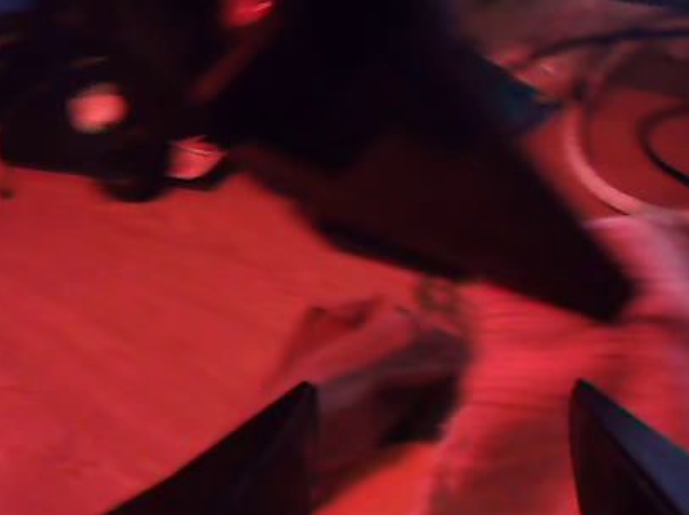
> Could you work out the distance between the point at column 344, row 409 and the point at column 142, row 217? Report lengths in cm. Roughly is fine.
32
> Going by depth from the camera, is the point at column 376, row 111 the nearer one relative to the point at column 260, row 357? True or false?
true
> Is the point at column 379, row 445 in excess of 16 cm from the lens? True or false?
true
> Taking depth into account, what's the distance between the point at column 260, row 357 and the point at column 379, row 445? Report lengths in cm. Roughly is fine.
12
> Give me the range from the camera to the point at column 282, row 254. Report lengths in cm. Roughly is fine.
56
